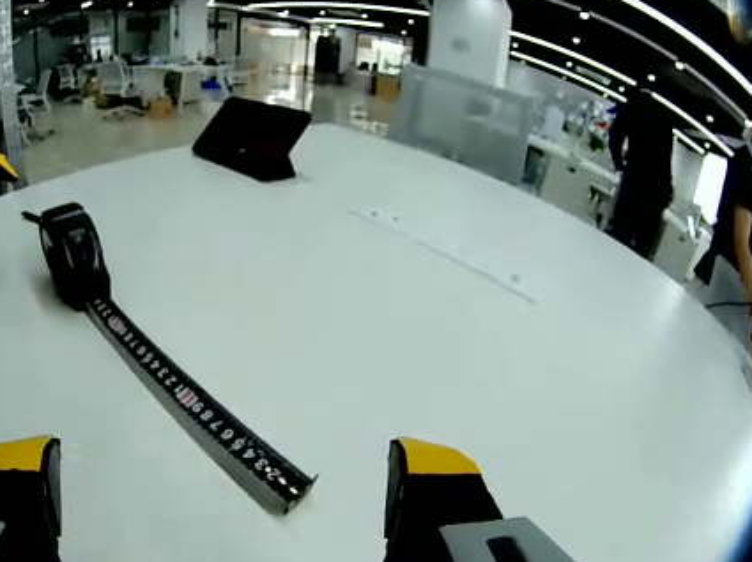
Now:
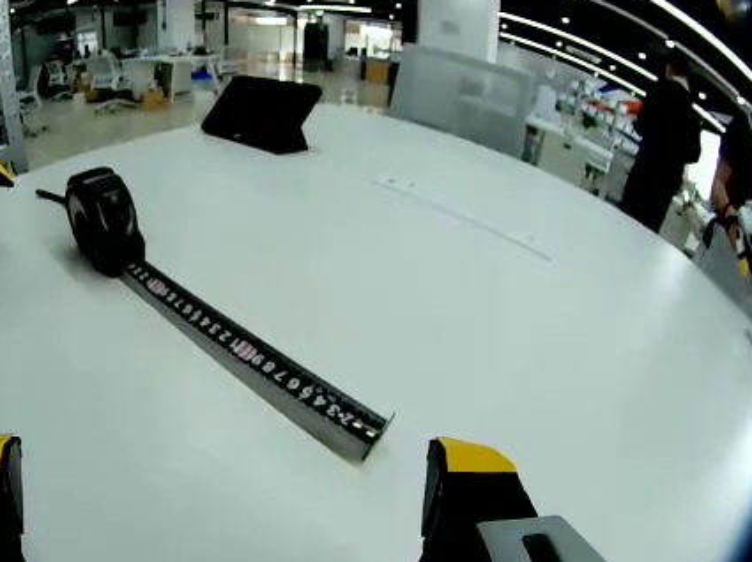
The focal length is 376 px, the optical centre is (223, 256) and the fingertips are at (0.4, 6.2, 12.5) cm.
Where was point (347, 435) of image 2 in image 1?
[270, 491]
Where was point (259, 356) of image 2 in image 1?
[199, 403]
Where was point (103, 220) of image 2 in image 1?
[69, 256]
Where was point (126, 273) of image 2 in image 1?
[91, 308]
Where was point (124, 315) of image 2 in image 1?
[85, 349]
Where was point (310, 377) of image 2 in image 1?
[243, 429]
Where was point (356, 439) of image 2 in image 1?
[278, 495]
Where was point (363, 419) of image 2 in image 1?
[288, 476]
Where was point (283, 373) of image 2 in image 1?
[220, 423]
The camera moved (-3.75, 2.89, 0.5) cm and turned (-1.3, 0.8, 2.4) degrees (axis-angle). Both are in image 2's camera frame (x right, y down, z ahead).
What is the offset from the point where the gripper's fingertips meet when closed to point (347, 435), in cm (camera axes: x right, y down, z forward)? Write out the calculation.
Same point in image 1: (270, 491)
Lens distortion: too large to triangulate
Depth by eye: about 17.9 cm
Right of the camera: about 6.7 cm
Down from the camera: about 9.7 cm
From the fingertips = (right, down, depth) - fingertips = (6.7, 9.7, 17.9) - (0.4, 6.2, 12.5) = (6.3, 3.5, 5.4) cm
Between the fingers? no
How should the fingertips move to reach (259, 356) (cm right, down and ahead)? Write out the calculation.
Same point in image 1: (199, 403)
Lens distortion: small
With the camera's turn undone = (199, 403) rotated by (1.3, -0.8, -2.4) degrees = (200, 394)
Shift in x = 200 - 259 = -59 px
Pixels from centre = 200 - 223 = -23 px
Depth = (focal length * move right - pixels from centre * move ahead) / shift = (376 * (-3.75) - (-23) * 0.5) / (-59) = (-1410 - (-11.5)) / (-59) = -1398.5 / (-59) = 23.7 cm
Right of the camera: about 2.3 cm
Down from the camera: about 6.5 cm
From the fingertips = (right, down, depth) - fingertips = (2.3, 6.5, 23.7) - (0.4, 6.2, 12.5) = (1.9, 0.3, 11.2) cm
Between the fingers? no
